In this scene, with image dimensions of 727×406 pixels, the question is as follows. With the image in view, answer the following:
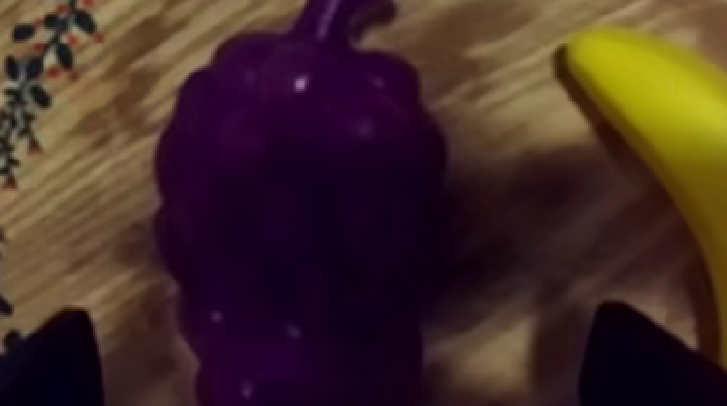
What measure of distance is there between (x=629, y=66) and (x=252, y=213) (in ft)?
0.297

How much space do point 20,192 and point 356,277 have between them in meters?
0.116

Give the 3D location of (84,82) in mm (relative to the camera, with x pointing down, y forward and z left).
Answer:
(-34, 200, 79)

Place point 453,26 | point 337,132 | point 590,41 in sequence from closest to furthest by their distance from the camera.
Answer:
point 337,132 → point 590,41 → point 453,26

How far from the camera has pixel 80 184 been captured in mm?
206

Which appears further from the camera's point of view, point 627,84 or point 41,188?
point 41,188

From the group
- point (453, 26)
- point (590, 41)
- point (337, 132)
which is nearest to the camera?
point (337, 132)

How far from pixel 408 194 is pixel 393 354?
3.7 cm

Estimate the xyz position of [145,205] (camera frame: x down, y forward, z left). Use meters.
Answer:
(0.001, 0.208, 0.062)

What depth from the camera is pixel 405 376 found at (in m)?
0.166

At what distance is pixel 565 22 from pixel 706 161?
55 millimetres

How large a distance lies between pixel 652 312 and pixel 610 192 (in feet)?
0.116

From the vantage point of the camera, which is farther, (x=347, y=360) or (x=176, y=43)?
(x=176, y=43)

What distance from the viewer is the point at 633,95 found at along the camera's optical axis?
16.1cm

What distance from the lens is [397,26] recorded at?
0.191 m

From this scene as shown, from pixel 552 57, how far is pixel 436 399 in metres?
0.098

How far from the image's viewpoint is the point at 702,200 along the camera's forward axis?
0.157 m

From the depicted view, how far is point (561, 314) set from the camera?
19.6cm

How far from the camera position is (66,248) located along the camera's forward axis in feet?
0.687

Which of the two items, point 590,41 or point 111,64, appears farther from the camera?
point 111,64

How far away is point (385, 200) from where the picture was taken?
14.9 centimetres

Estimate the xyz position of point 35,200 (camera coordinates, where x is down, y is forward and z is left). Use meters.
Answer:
(-0.001, 0.207, 0.097)

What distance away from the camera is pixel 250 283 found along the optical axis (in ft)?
0.503
